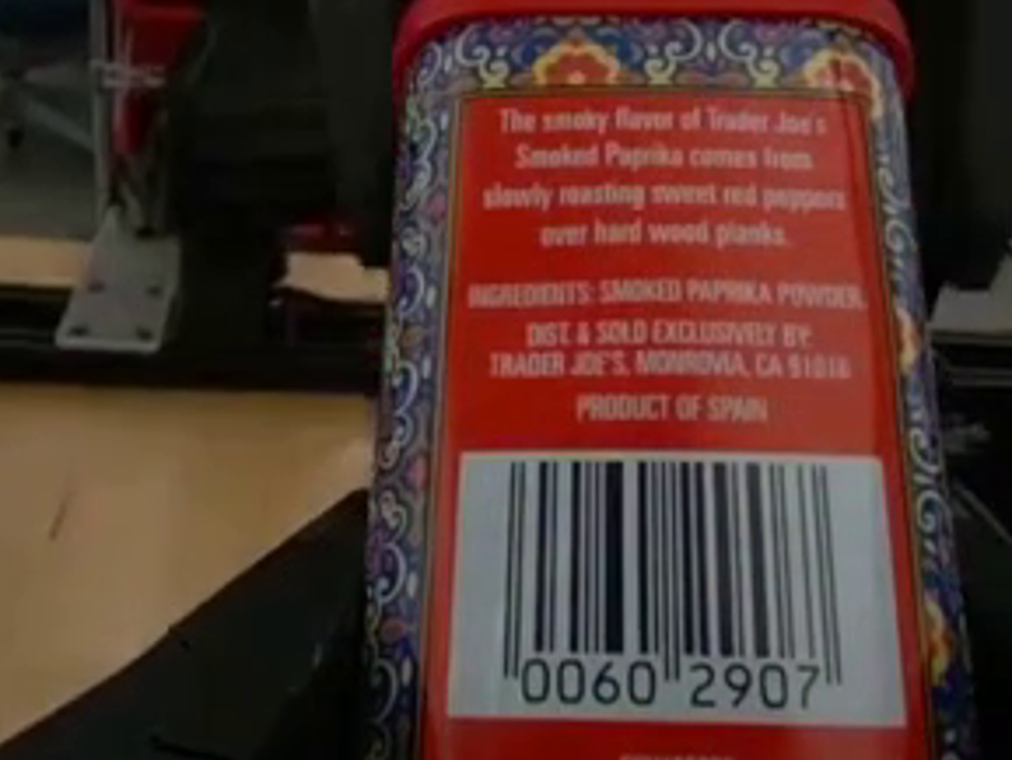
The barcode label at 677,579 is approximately 1.8 cm in width.
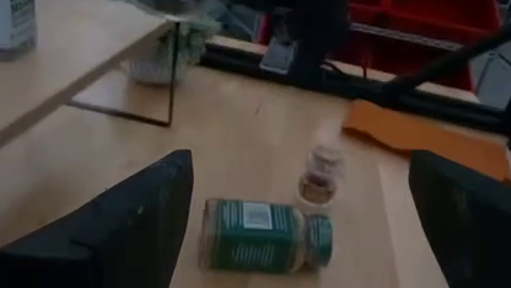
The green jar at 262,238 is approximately 5.4 cm in width.
